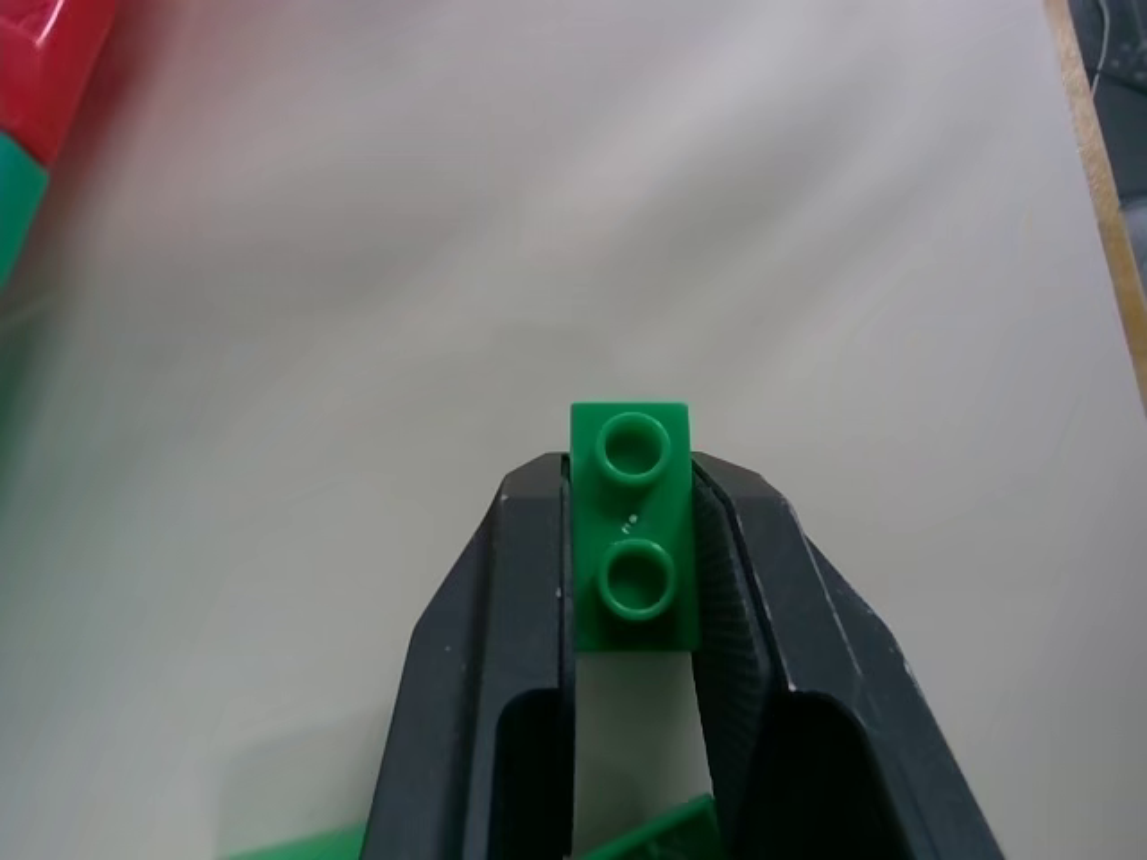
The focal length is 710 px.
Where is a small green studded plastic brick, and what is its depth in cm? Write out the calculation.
Location: (631, 457)
Opposite edges: (628, 403), (637, 649)
Apparent size = √((637 - 628)² + (649 - 403)²) = 246 px
True size ≈ 3.1 cm
Distance = focal length × true size / apparent size = 710 × 3.1 / 246 = 8.9 cm
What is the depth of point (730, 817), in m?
0.07
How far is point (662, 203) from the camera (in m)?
0.12
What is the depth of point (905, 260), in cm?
11.8
